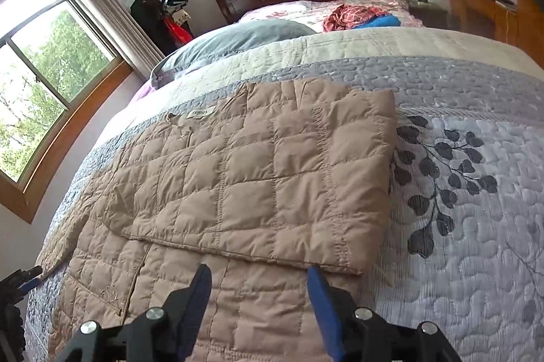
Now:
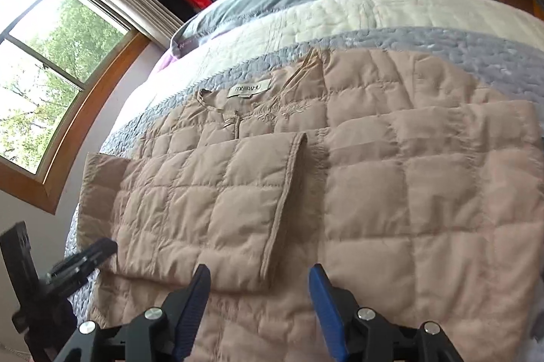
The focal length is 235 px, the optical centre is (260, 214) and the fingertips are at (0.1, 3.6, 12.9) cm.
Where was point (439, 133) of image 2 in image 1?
[299, 123]
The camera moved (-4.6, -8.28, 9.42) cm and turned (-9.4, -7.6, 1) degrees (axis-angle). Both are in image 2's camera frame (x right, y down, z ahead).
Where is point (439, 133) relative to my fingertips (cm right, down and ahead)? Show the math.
Same point in image 1: (299, 123)
Lens distortion: too large to triangulate
Depth by eye ≈ 11.6 cm
Right of the camera ≈ 11.9 cm
Down from the camera ≈ -5.4 cm
Offset = (right, down, depth) − fingertips = (11.9, -5.4, 11.6) − (0.1, 3.6, 12.9) = (11.8, -9.0, -1.3) cm
Between the fingers? no
